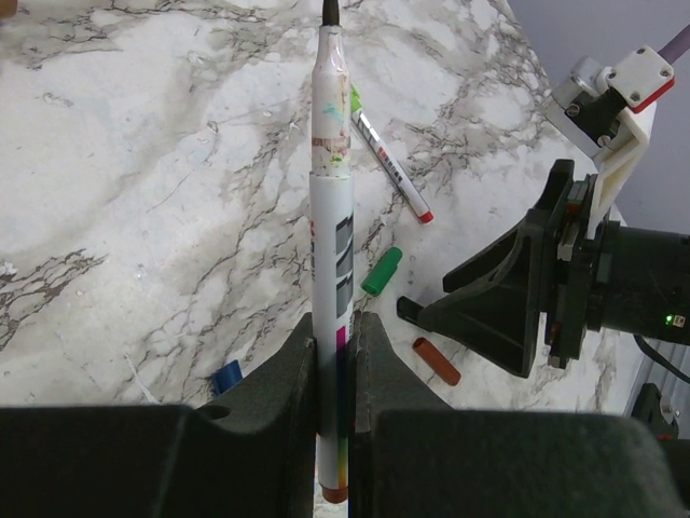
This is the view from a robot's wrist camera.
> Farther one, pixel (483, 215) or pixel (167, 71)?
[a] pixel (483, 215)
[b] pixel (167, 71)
a
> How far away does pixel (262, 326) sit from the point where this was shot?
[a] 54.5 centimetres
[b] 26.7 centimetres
b
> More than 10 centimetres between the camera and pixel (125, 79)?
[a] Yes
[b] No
a
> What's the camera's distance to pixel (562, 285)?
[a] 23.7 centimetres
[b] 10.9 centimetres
a
